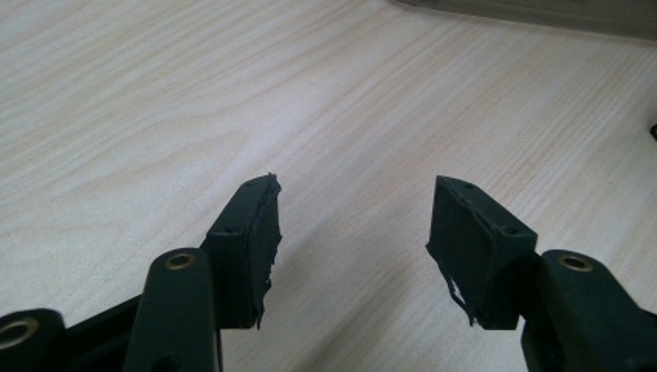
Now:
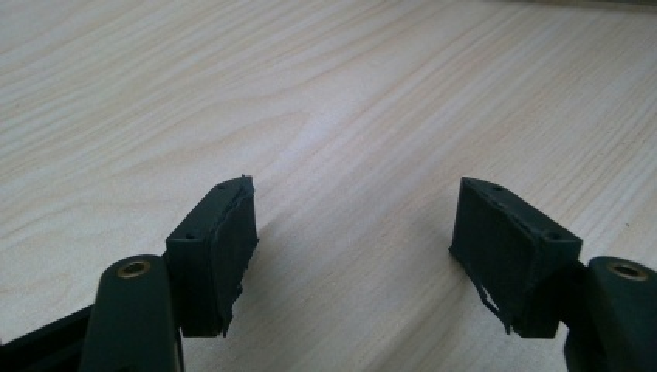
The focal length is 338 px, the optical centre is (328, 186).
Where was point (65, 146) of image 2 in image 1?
[0, 168]
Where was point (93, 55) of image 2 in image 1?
[27, 67]
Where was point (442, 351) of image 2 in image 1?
[357, 356]
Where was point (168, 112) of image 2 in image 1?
[108, 132]
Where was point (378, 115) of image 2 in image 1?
[314, 135]
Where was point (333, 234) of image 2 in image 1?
hidden
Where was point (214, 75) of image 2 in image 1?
[155, 92]
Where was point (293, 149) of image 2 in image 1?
[232, 170]
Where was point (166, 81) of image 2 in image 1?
[106, 98]
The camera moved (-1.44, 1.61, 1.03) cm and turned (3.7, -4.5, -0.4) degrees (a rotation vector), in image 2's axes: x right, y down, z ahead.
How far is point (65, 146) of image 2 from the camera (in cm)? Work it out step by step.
In image 1: (0, 168)
Lens distortion: small
With the camera's turn undone = (0, 168) rotated by (-3.7, 4.5, 0.4) degrees = (48, 188)
Parallax in y = 188 - 146 = 42 px
Pixels from centre = 188 - 186 = 2 px
Depth = (focal length · move down - pixels from centre · move ahead) / parallax = (338 · 1.61 - 2 · 1.03) / 42 = (544.18 - 2.06) / 42 = 542.12 / 42 = 12.9 cm
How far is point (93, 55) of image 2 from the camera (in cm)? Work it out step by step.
In image 1: (27, 67)
Lens distortion: small
With the camera's turn undone = (27, 67) rotated by (-3.7, 4.5, 0.4) degrees = (77, 96)
Parallax in y = 96 - 55 = 41 px
Pixels from centre = 96 - 186 = -90 px
Depth = (focal length · move down - pixels from centre · move ahead) / parallax = (338 · 1.61 - (-90) · 1.03) / 41 = (544.18 - (-92.7)) / 41 = 636.88 / 41 = 15.5 cm
